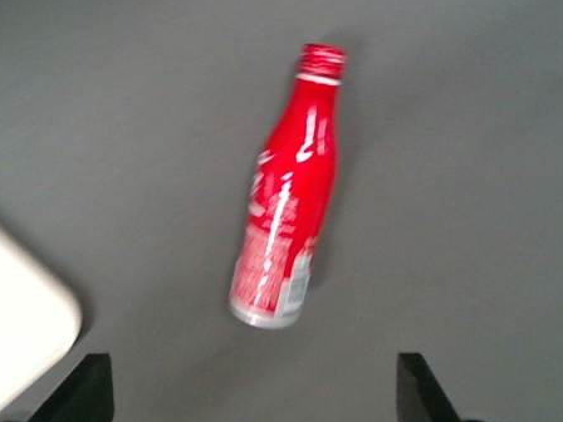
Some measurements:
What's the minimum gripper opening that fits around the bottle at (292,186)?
1.9 inches

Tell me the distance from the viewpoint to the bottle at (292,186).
11.5 inches

